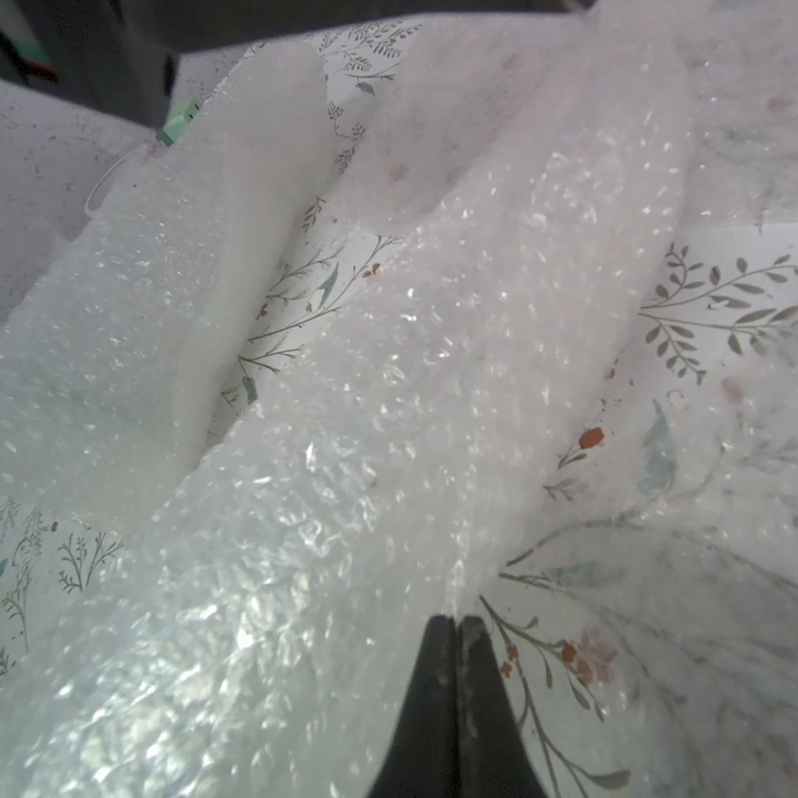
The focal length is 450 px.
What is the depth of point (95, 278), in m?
0.212
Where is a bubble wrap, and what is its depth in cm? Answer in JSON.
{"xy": [70, 422], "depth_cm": 19.0}
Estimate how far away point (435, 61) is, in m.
0.351
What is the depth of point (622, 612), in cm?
14.0
